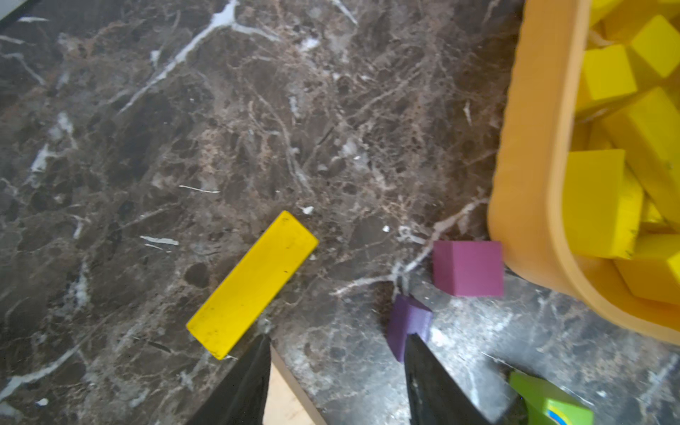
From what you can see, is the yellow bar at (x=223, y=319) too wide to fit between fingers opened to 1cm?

yes

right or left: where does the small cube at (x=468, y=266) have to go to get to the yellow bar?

left

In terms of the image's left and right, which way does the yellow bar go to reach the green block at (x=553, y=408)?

right

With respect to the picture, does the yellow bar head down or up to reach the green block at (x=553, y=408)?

down

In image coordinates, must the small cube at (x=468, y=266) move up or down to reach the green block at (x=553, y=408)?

down

